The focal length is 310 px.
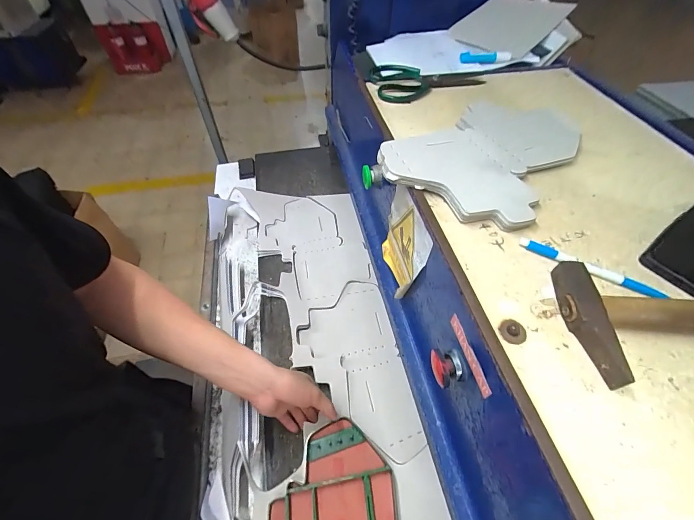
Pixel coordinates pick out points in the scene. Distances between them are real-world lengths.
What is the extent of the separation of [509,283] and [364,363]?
31.7cm

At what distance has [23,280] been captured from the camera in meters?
0.23

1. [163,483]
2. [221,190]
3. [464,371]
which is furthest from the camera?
[221,190]

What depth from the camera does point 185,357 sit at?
0.39 m

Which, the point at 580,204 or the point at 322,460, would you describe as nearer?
the point at 580,204

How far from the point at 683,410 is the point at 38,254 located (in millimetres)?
512

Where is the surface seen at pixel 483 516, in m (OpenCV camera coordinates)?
(0.151, 0.283, 0.345)

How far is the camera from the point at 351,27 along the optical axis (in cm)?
74.7

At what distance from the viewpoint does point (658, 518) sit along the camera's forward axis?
0.21 meters

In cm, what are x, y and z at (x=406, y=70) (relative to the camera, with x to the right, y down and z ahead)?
(10.9, -34.6, 57.0)

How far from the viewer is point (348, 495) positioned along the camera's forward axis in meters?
0.43

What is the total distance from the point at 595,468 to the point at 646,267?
0.23 meters

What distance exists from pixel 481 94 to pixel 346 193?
1.213ft

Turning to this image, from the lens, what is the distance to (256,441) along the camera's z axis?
16.95 inches

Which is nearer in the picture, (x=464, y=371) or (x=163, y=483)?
(x=464, y=371)

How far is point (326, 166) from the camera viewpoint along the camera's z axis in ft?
3.02

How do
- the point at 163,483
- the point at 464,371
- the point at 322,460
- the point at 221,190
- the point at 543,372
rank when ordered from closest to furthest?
the point at 543,372, the point at 464,371, the point at 163,483, the point at 322,460, the point at 221,190

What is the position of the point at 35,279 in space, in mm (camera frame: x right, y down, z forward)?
(-239, 15, 241)

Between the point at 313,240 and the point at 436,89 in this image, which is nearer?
the point at 436,89

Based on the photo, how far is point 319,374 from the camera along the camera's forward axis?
20.68 inches

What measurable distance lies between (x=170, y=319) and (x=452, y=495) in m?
0.40

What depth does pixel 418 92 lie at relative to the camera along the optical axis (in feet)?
1.86

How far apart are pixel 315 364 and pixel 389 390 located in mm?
135
